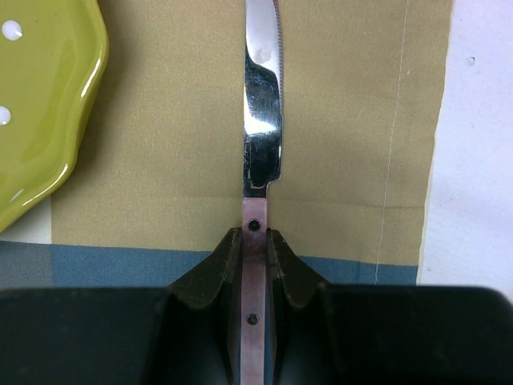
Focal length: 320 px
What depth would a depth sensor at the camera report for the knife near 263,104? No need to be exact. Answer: 6 in
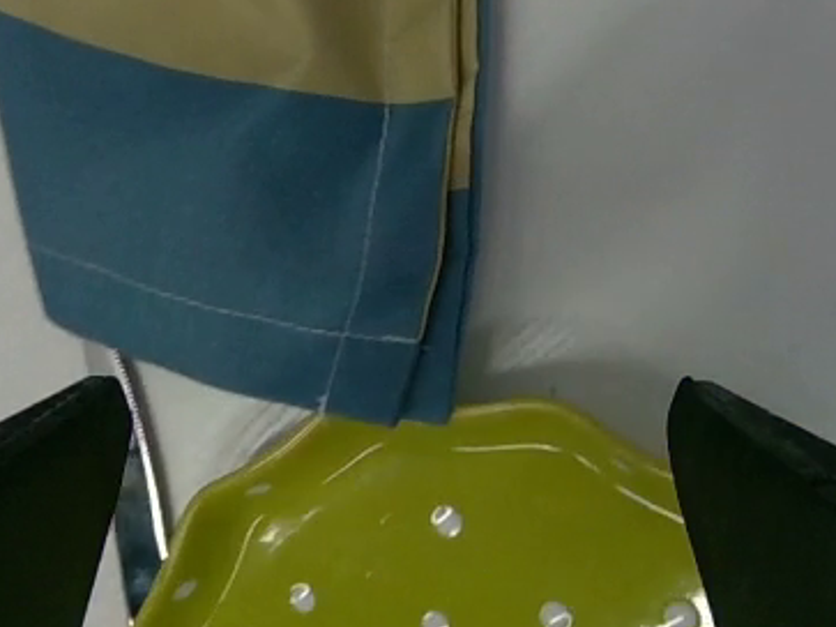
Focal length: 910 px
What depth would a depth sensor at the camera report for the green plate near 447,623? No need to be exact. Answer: 9 in
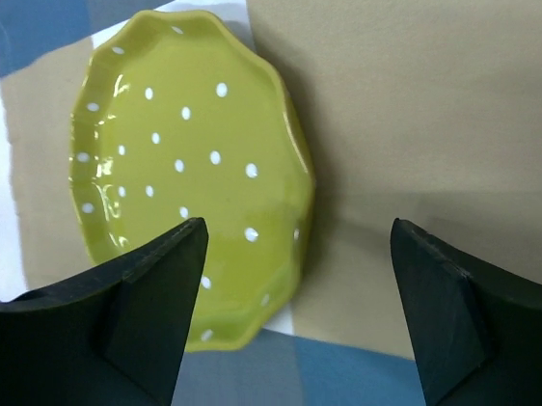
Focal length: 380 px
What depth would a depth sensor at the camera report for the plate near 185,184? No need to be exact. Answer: 9 in
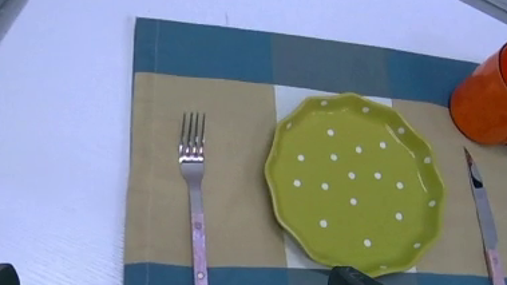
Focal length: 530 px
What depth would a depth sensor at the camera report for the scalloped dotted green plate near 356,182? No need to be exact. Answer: 21 in
